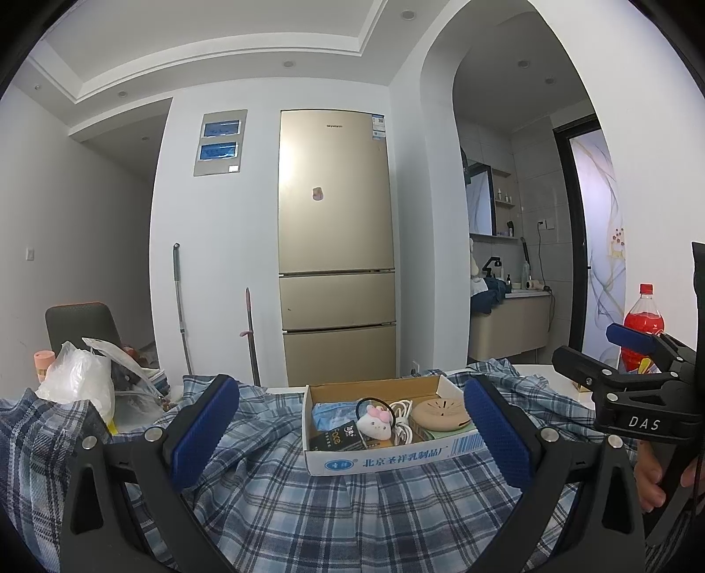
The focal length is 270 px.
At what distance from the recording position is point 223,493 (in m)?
0.20

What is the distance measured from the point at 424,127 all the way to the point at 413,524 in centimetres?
169.7

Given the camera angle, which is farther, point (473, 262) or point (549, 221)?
point (549, 221)

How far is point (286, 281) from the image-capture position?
1154 millimetres

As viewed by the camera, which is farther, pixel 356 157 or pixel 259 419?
pixel 356 157

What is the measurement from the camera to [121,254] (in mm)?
2393

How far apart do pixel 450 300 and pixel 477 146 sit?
1.49m

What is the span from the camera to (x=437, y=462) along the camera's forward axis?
0.28 metres

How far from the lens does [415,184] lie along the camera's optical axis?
1516 mm

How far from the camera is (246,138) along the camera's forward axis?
4.928 ft

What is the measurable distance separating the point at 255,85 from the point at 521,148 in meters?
2.31

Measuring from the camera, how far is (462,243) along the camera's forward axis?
1.41 metres

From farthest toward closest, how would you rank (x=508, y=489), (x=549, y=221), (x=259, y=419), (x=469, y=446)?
1. (x=549, y=221)
2. (x=259, y=419)
3. (x=469, y=446)
4. (x=508, y=489)

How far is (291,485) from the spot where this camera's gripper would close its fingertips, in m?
0.22

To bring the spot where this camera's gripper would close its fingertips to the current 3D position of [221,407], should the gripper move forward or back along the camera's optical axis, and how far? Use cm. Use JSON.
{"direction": "back", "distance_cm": 4.1}

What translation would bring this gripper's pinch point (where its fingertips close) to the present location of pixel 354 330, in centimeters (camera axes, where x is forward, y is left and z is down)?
(110.5, -1.1, 11.5)

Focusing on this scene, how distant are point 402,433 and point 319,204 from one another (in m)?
1.05

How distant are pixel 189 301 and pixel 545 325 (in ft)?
8.07

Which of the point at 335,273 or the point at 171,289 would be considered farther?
the point at 171,289

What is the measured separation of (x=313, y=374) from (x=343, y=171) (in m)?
0.95

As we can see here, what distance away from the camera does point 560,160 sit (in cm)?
147.6

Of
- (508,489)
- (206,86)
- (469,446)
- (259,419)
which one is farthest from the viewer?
(206,86)

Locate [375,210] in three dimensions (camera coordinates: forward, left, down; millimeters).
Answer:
(1210, -107, -404)

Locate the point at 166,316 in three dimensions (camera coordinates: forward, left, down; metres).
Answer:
(1.483, 1.230, 0.123)

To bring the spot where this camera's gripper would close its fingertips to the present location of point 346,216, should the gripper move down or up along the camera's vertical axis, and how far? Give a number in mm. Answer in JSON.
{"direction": "up", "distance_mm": 399}

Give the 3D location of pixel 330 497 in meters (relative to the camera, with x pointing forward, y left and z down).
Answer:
(0.227, 0.023, 0.210)

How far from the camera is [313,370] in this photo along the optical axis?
1.21 m
